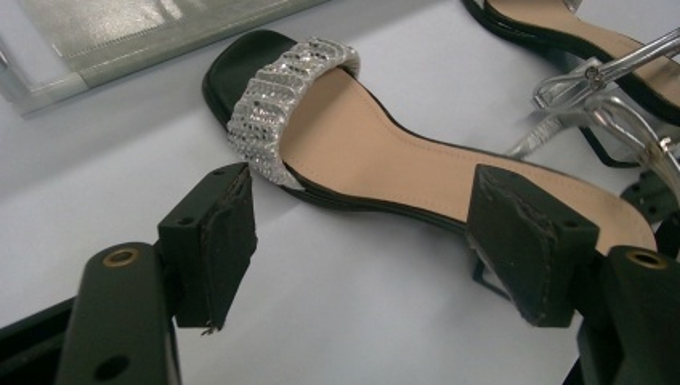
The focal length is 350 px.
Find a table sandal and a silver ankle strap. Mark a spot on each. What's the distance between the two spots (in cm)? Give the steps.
Table sandal: at (315, 133), depth ≈ 19.0 cm
Silver ankle strap: at (279, 84), depth ≈ 17.2 cm
Offset across the image ≈ 2.7 cm
Depth offset = 19.0 − 17.2 = 1.8 cm
Straight-line distance = √(offset across the image² + depth offset²) = √(2.7² + 1.8²) = 3.2 cm
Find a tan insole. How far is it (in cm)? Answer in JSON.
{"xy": [348, 148], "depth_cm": 18.9}
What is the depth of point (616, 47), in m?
0.236
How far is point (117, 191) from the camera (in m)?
0.173
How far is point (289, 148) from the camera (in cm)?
18.3
